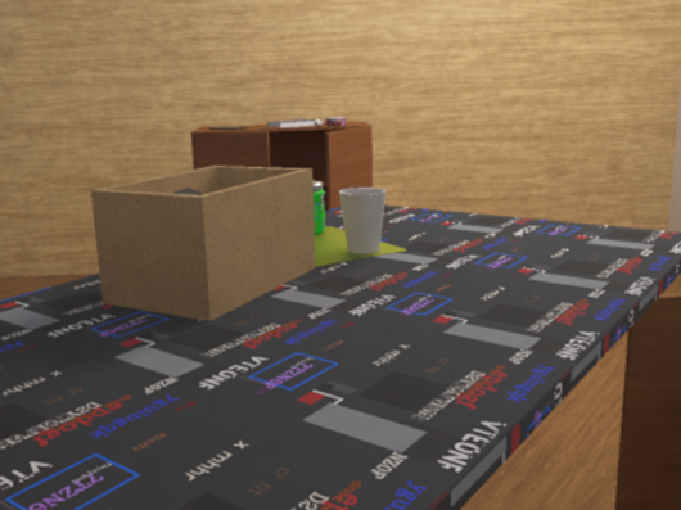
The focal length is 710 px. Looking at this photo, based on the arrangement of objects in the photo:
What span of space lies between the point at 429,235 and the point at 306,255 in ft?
1.17

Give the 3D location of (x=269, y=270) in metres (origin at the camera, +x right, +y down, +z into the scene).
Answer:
(-0.109, 0.023, 1.088)

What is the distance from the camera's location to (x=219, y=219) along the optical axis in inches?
37.77

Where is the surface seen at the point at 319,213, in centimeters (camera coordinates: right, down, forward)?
(-4.4, -8.5, 146.9)

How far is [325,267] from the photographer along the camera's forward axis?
122.6 cm

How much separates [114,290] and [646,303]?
2.538 feet

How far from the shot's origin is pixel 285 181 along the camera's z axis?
1.11 m

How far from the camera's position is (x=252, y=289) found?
41.35 inches

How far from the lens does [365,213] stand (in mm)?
1288

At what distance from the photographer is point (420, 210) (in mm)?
1732

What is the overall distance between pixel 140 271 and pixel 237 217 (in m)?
0.16

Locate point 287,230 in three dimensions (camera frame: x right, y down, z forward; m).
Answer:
(-0.085, -0.039, 1.126)

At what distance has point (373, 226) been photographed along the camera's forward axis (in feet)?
4.27

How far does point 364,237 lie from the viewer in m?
1.30

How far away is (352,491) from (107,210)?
2.002ft

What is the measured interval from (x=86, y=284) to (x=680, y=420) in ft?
4.57

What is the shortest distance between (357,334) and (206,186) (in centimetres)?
46.8

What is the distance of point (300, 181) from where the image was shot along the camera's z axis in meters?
1.15
